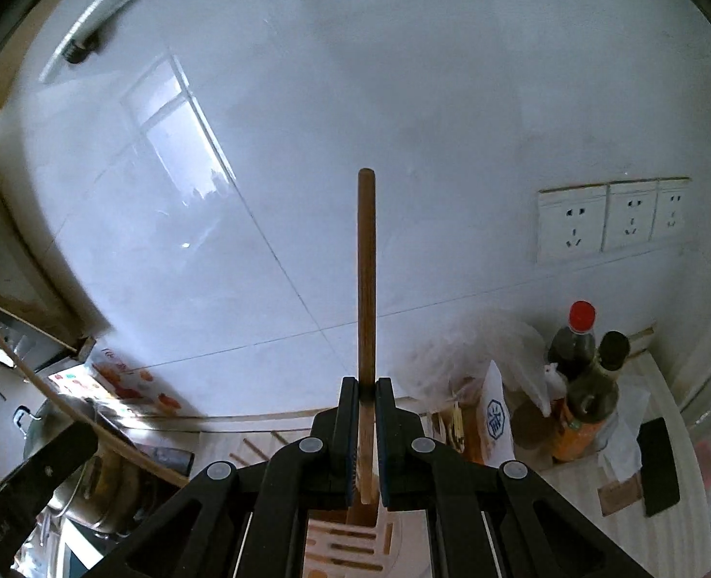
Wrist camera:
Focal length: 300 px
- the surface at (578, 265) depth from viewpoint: 27.2 centimeters.
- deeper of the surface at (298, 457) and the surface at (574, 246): The surface at (574, 246).
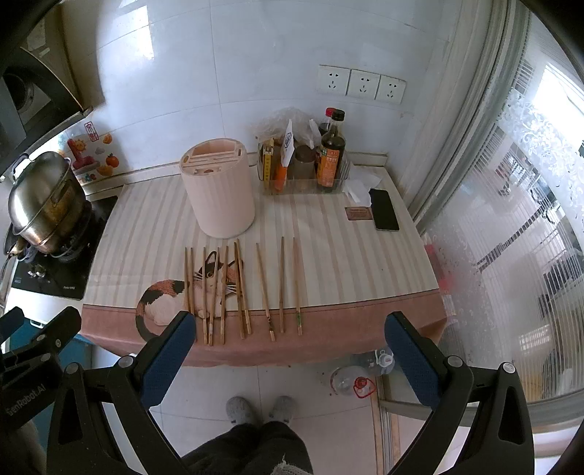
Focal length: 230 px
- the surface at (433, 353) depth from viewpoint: 7.1 centimeters.
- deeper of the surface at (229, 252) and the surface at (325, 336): The surface at (229, 252).
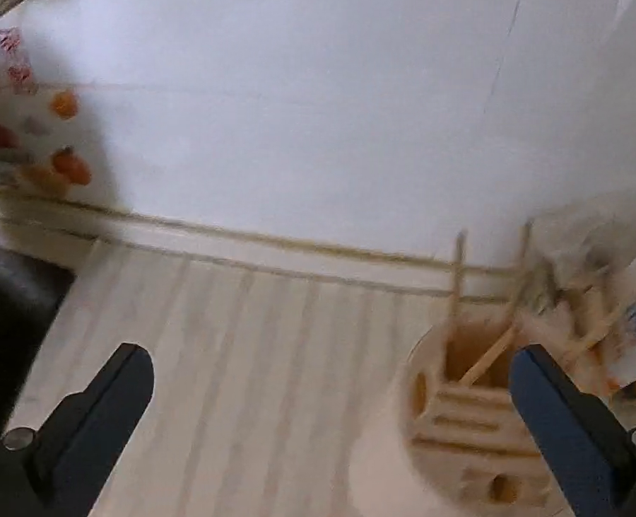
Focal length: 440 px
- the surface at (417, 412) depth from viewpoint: 22.5 centimeters.
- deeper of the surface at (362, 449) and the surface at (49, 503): The surface at (362, 449).
